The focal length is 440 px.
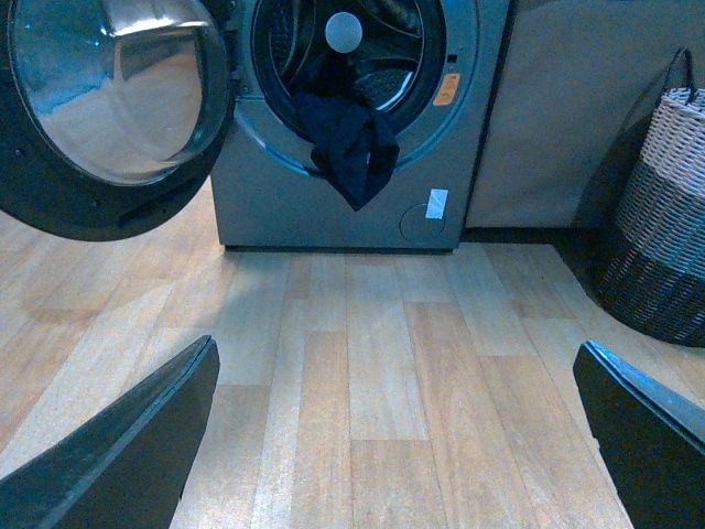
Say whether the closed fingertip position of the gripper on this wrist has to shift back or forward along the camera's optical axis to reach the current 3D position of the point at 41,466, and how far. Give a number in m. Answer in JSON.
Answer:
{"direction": "back", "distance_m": 0.038}

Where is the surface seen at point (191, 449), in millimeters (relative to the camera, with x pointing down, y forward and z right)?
(37, 91, -34)

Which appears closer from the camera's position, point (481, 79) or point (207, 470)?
point (207, 470)

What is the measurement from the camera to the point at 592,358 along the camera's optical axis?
0.10m

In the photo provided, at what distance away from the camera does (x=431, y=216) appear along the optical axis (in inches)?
44.76

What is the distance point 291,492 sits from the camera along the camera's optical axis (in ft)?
2.11

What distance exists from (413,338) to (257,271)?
0.43 m

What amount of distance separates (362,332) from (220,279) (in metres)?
0.39

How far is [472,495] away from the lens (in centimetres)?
65.0

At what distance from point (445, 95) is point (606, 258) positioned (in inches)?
21.77

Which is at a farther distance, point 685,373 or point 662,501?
point 685,373

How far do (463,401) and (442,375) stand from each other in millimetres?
70

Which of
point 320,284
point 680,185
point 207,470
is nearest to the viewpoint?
point 207,470

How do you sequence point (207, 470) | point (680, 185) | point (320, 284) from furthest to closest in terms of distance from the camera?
point (320, 284)
point (680, 185)
point (207, 470)

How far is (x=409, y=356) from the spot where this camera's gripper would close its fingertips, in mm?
813

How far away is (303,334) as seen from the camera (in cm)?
93.1

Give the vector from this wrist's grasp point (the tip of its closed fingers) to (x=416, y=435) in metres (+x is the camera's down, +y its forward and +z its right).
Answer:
(0.258, 0.635, 0.099)

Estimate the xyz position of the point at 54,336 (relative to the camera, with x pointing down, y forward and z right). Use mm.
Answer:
(134, 889, -607)

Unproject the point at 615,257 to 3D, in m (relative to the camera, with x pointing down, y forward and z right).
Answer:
(-0.032, 1.020, 0.615)

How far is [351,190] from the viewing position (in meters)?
1.02

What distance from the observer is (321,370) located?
849 mm

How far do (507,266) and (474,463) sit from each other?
0.63 metres

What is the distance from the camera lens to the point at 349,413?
767 millimetres

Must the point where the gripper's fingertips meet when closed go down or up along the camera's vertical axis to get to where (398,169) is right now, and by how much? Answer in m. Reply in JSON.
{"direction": "up", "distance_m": 0.261}

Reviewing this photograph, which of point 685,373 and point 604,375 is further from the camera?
point 685,373

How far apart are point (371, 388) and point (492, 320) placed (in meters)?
0.35

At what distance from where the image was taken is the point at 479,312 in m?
1.02
